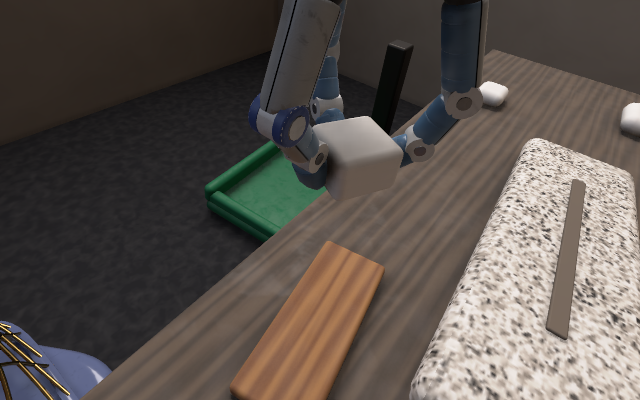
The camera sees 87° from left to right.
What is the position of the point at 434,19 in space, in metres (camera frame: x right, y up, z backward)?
(0.721, 1.137, -2.123)

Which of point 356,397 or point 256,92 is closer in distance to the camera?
point 356,397

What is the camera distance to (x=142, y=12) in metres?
1.968

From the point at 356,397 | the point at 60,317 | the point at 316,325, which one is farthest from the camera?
the point at 60,317

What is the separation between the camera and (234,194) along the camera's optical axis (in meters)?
1.548

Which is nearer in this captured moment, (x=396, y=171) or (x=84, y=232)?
(x=396, y=171)

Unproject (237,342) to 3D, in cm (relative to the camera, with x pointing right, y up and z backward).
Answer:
(-9.2, -15.9, -37.7)

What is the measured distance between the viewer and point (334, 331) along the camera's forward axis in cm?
37.8

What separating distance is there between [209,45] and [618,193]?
2.540 metres

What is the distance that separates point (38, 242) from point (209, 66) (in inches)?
66.52

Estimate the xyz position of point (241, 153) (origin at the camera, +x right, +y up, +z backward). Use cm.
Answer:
(-43.8, 25.9, -188.0)

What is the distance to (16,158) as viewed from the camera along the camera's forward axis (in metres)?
1.675

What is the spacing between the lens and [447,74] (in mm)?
160

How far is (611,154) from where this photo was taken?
2.452 ft

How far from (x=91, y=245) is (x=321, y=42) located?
61.54 inches

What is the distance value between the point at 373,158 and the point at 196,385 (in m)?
0.311

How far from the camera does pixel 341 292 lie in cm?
41.4

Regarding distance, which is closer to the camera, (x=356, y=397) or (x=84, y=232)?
(x=356, y=397)

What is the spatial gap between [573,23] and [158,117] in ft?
7.706

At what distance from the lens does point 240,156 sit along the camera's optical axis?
1860 mm

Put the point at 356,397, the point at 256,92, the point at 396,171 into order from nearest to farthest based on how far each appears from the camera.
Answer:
the point at 396,171 → the point at 356,397 → the point at 256,92

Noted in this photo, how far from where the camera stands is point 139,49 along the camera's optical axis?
6.745 ft

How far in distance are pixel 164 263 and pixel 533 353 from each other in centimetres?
130.7
